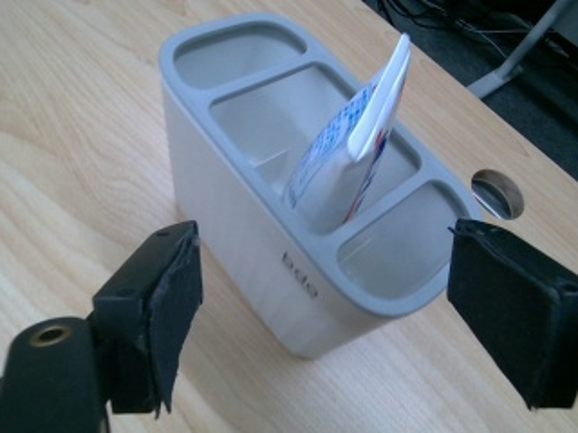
1. What's the distance from my viewpoint to the spot at pixel (x=519, y=175)?
34.5 centimetres
2. How far is the spot at pixel (x=465, y=47) from me, looking through this camera?
159.0 centimetres
3. Q: distance between the spot at pixel (x=112, y=80) and the spot at pixel (x=465, y=47)?
165.9 centimetres
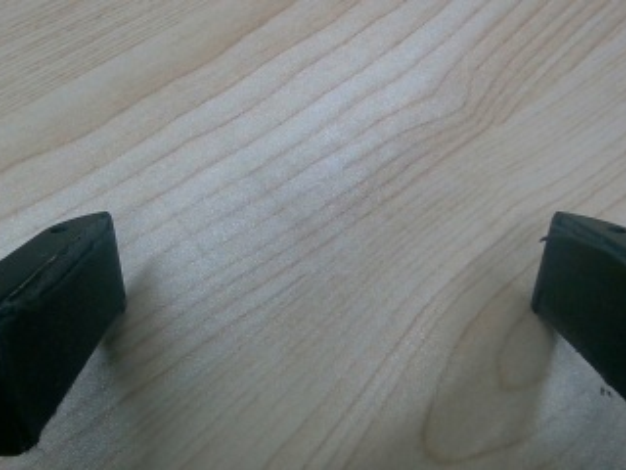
4. What's the distance from my viewpoint to the spot at pixel (x=425, y=61)?
12.7 centimetres
5. How far is the spot at pixel (x=139, y=32) from me, looking through this camera?
12.6 centimetres
6. Q: distance between the spot at pixel (x=139, y=32) and the spot at pixel (x=533, y=378)?
14.1 centimetres
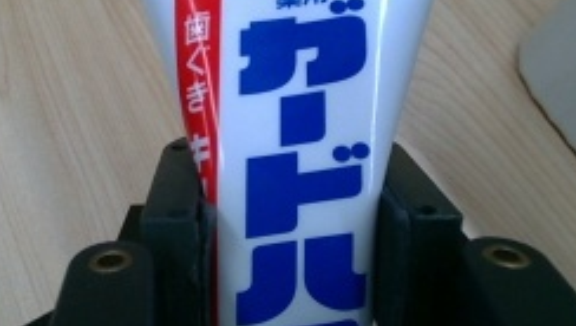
7. What's the distance from my viewpoint to the spot at pixel (x=258, y=105)?
7.5 centimetres
8. How far is the spot at pixel (x=437, y=57) from me, looking through this camera?
21.5 centimetres
9. Q: distance between the spot at pixel (x=437, y=57) and the spot at pixel (x=258, y=105)?
15.8 centimetres
